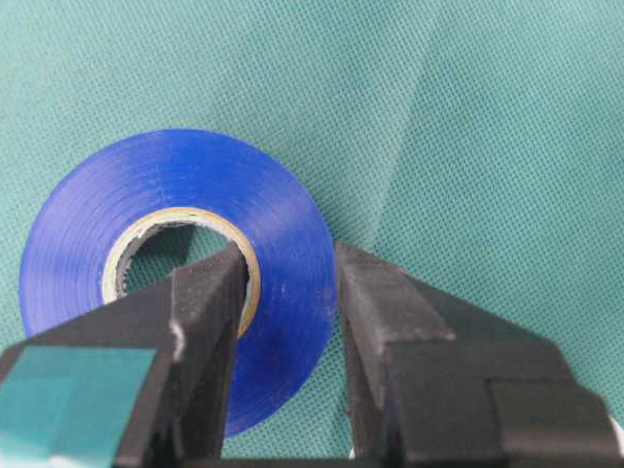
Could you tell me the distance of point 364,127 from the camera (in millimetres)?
185

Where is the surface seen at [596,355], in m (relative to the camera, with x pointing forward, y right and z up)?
(0.187, 0.078, -0.033)

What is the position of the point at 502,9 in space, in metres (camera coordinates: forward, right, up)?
(0.193, 0.053, 0.063)

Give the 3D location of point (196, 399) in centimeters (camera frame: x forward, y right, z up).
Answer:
(10.7, -1.8, -2.6)

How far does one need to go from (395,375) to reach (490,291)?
106 millimetres

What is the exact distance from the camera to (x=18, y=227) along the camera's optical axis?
171 millimetres

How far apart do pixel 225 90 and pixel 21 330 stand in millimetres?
81

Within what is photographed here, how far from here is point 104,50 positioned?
0.178 meters

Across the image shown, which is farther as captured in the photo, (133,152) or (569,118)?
(569,118)

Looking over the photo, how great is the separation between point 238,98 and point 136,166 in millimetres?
41

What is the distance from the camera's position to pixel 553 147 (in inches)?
7.54

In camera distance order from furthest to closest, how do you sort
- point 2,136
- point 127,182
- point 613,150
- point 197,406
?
point 613,150 > point 2,136 > point 127,182 > point 197,406

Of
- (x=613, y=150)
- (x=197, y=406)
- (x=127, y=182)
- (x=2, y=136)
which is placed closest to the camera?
(x=197, y=406)

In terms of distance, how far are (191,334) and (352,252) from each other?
5.2cm

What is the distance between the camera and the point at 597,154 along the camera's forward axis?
19.3 cm

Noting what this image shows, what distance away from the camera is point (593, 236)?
7.50 inches

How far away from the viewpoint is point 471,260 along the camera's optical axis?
0.186 metres

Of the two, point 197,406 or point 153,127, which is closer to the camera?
point 197,406

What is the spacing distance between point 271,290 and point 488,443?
0.275 feet

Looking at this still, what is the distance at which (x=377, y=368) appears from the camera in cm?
10.0

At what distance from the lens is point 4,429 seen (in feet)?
0.251

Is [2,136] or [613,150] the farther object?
[613,150]

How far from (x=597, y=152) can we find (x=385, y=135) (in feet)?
0.199
